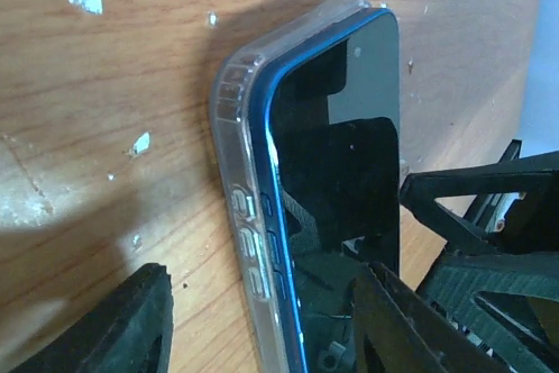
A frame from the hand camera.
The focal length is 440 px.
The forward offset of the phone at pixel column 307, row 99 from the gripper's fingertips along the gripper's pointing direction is 30 millimeters.
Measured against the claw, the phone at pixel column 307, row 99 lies right.
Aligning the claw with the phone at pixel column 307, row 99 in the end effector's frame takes 11 millimeters to the right and 33 millimeters up.
